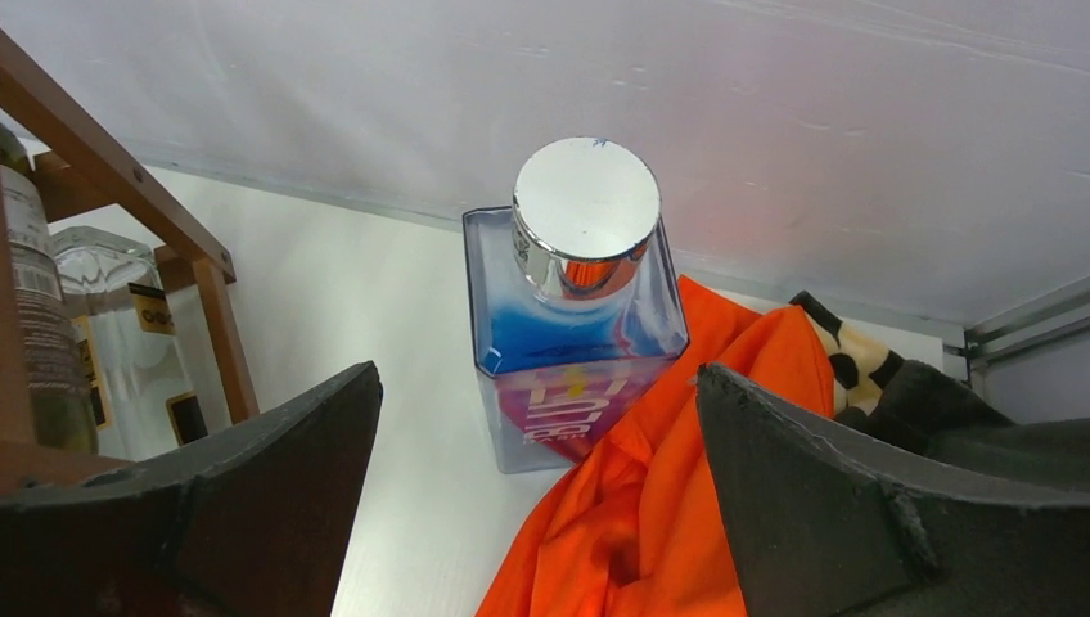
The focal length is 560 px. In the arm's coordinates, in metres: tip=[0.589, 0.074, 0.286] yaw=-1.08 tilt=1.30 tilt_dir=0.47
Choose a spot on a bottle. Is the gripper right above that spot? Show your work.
Bottle: at (580, 333)
Spot straight below the gripper: (536, 374)
Offset right in the picture ≈ 0.011 m
Offset up in the picture ≈ 0.009 m
Picture right, in the arm's axes = (cos(yaw), sin(yaw)) = (cos(-1.08), sin(-1.08)) = (0.471, -0.882)
Picture up, in the arm's axes = (-sin(yaw), cos(yaw)) = (0.882, 0.471)
Move = offset right × picture right + offset up × picture up = 0.011 × (0.471, -0.882) + 0.009 × (0.882, 0.471) = (0.013, -0.005) m
Goal = tip + move = (0.589, 0.074) + (0.013, -0.005) = (0.602, 0.069) m
Distance to move = √(0.013² + (-0.005)²) = 0.014 m
Lined up (within 0.02 m)? 0.014 < 0.02, so yes
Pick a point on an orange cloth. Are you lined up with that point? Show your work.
Orange cloth: at (618, 552)
Spot straight below the gripper: (536, 374)
Offset right in the picture ≈ 0.066 m
Offset up in the picture ≈ -0.044 m
Picture right, in the arm's axes = (cos(yaw), sin(yaw)) = (cos(-1.08), sin(-1.08)) = (0.471, -0.882)
Picture up, in the arm's axes = (-sin(yaw), cos(yaw)) = (0.882, 0.471)
Move = offset right × picture right + offset up × picture up = 0.066 × (0.471, -0.882) + (-0.044) × (0.882, 0.471) = (-0.008, -0.079) m
Goal = tip + move = (0.589, 0.074) + (-0.008, -0.079) = (0.581, -0.005) m
Distance to move = √((-0.008)² + (-0.079)²) = 0.079 m
Lined up (within 0.02 m)? 0.079 ≥ 0.02, so no
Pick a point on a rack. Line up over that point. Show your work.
Rack: at (89, 174)
Spot straight below the gripper: (536, 374)
Offset right in the picture ≈ -0.239 m
Offset up in the picture ≈ 0.142 m
Picture right, in the arm's axes = (cos(yaw), sin(yaw)) = (cos(-1.08), sin(-1.08)) = (0.471, -0.882)
Picture up, in the arm's axes = (-sin(yaw), cos(yaw)) = (0.882, 0.471)
Move = offset right × picture right + offset up × picture up = -0.239 × (0.471, -0.882) + 0.142 × (0.882, 0.471) = (0.013, 0.278) m
Goal = tip + move = (0.589, 0.074) + (0.013, 0.278) = (0.602, 0.352) m
Distance to move = √(0.013² + 0.278²) = 0.278 m
Lined up before moving (within 0.02 m)? 0.278 ≥ 0.02, so no
